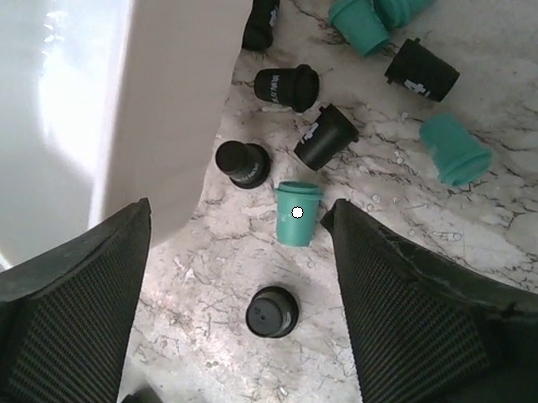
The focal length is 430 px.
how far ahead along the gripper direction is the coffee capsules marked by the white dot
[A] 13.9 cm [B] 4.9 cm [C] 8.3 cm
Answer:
[C]
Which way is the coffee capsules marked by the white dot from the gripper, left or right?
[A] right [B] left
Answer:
[A]
